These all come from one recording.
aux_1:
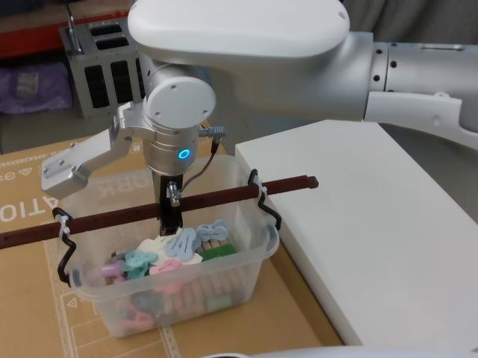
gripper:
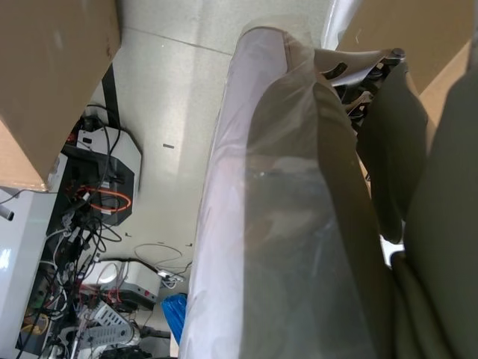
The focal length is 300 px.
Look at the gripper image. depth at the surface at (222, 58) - 760mm
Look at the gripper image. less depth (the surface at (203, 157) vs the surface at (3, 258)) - the surface at (3, 258)
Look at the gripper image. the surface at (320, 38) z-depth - 661mm
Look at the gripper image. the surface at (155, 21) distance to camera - 701mm
